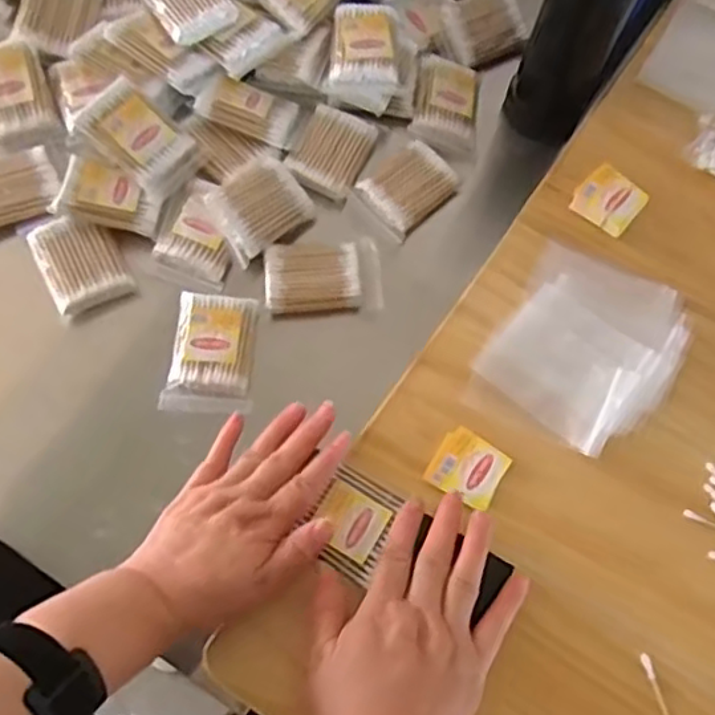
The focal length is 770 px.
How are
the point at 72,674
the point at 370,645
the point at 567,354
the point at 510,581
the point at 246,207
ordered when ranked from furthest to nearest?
1. the point at 246,207
2. the point at 567,354
3. the point at 510,581
4. the point at 370,645
5. the point at 72,674

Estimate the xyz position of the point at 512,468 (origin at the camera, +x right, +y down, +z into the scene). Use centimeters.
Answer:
(10.5, 7.5, 51.5)

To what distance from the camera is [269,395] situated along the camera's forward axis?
1.954ft

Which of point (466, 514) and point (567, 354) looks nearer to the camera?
point (466, 514)

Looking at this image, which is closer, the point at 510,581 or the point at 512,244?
the point at 510,581

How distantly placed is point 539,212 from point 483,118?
0.150 metres

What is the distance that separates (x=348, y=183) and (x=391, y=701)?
1.331 ft

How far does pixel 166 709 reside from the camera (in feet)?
2.875

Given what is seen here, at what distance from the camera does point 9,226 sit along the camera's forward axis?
0.621 m

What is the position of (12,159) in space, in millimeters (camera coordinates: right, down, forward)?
(-269, -154, 618)

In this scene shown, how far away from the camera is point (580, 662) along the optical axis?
0.472 metres

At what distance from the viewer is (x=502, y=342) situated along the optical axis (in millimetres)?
548

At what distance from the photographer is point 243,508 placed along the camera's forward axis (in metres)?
0.471

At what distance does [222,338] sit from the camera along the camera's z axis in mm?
579

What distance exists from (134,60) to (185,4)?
0.206ft

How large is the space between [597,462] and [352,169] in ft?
1.037

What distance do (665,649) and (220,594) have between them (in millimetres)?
279

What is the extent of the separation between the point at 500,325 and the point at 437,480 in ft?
0.408

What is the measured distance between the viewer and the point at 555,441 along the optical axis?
0.521 meters

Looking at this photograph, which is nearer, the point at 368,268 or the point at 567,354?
the point at 567,354

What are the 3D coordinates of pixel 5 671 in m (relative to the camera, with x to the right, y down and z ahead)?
(-0.157, 0.141, 0.348)

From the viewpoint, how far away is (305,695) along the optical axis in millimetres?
428

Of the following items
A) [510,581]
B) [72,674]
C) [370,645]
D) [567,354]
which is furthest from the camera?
[567,354]
